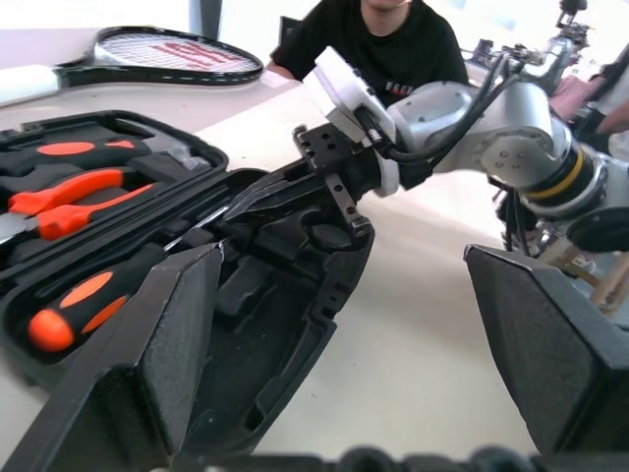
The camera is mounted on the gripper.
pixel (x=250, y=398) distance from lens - 0.19 m
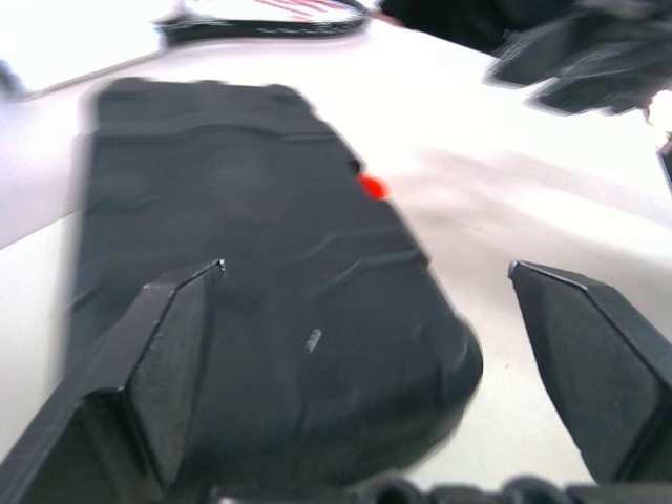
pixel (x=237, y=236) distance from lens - 0.16 m
